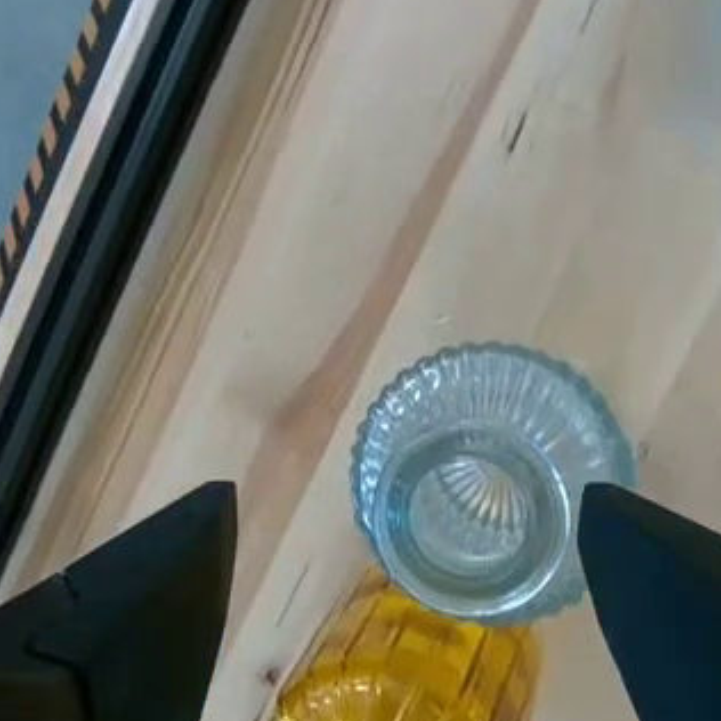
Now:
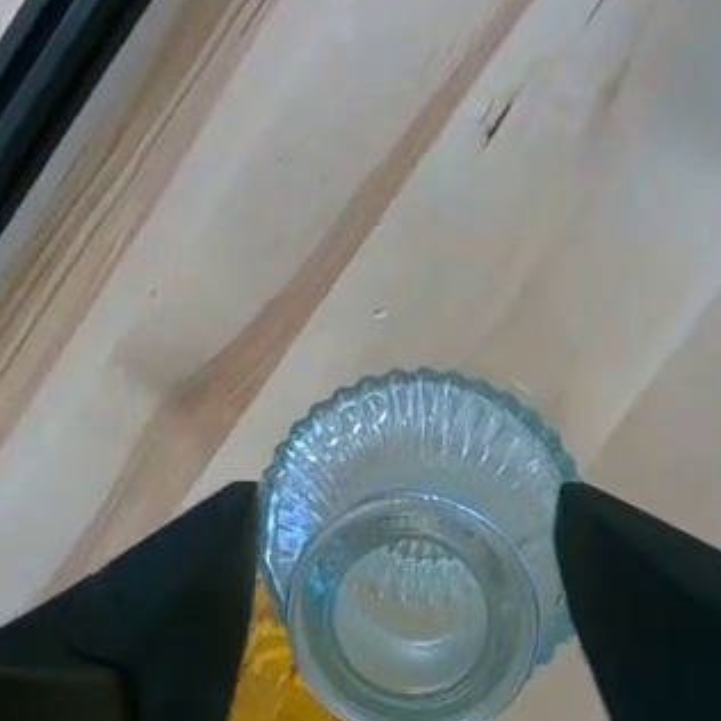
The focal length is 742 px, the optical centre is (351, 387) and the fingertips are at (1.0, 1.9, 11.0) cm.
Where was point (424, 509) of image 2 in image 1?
[478, 432]
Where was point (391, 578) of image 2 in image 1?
[454, 488]
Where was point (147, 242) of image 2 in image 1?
[234, 293]
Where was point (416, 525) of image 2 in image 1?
[471, 445]
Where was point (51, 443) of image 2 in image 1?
[178, 479]
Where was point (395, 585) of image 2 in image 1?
[458, 494]
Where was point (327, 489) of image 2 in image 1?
[399, 443]
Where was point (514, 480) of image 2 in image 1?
[559, 429]
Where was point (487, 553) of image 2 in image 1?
[532, 474]
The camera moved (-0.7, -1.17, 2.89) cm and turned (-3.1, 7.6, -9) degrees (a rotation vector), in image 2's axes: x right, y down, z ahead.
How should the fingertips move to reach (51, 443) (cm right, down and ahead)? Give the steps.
Match in image 1: (178, 479)
Lens distortion: small
With the camera's turn undone = (178, 479) rotated by (3.1, -7.6, 9) degrees = (62, 404)
Disparity in y = 404 − 443 = -39 px
Pixels from centre = 404 − 387 = 17 px
Depth = (focal length × move down − pixels from centre × move ahead) / disparity = (742 × (-1.17) − 17 × 2.89) / (-39) = (-868.14 − 49.13) / (-39) = -917.27 / (-39) = 23.5 cm
Right of the camera = (x − centre x) × depth / focal length = (51 − 351) × 23.5 / 742 = -9.5 cm
Down from the camera = (y − centre y) × depth / focal length = (443 − 387) × 23.5 / 742 = 1.8 cm
Offset = (right, down, depth) − fingertips = (-9.5, 1.8, 23.5) − (1.0, 1.9, 11.0) = (-10.5, -0.1, 12.5) cm
Between the fingers? no
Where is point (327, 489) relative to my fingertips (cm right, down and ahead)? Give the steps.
Match in image 1: (399, 443)
Lens distortion: small
With the camera's turn undone = (399, 443) rotated by (3.1, -7.6, 9) degrees = (295, 402)
Disparity in y = 402 − 489 = -87 px
Pixels from centre = 402 − 387 = 15 px
Depth = (focal length × move down − pixels from centre × move ahead) / disparity = (742 × (-1.17) − 15 × 2.89) / (-87) = (-868.14 − 43.35) / (-87) = -911.49 / (-87) = 10.5 cm
Right of the camera = (x − centre x) × depth / focal length = (327 − 351) × 10.5 / 742 = -0.3 cm
Down from the camera = (y − centre y) × depth / focal length = (489 − 387) × 10.5 / 742 = 1.4 cm
Offset = (right, down, depth) − fingertips = (-0.3, 1.4, 10.5) − (1.0, 1.9, 11.0) = (-1.3, -0.5, -0.5) cm
Between the fingers? yes
